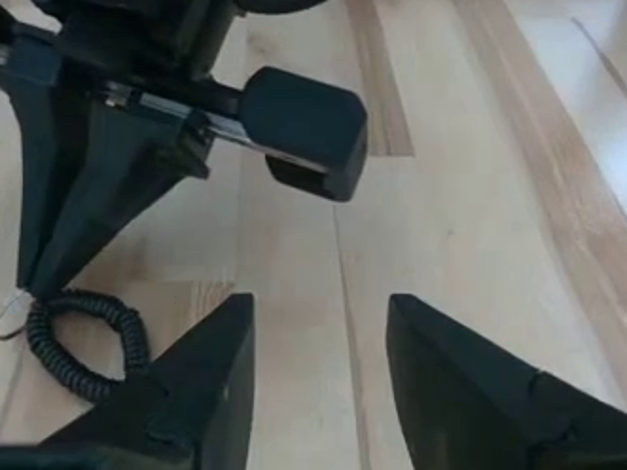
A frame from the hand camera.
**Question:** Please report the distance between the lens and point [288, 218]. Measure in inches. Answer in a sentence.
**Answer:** In camera coordinates, point [288, 218] has a depth of 10.9 inches.

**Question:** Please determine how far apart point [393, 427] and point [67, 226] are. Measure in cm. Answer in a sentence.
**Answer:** As the crow flies, point [393, 427] to point [67, 226] is 13.3 centimetres.

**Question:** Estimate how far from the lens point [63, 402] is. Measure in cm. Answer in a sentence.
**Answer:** Measured from the camera, point [63, 402] is 21.1 centimetres away.

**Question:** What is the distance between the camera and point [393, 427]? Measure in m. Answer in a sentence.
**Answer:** Looking through the camera, point [393, 427] is about 0.213 metres away.

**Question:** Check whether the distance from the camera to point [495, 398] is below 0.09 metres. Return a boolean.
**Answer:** true

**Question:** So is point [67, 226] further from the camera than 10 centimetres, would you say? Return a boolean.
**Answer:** true

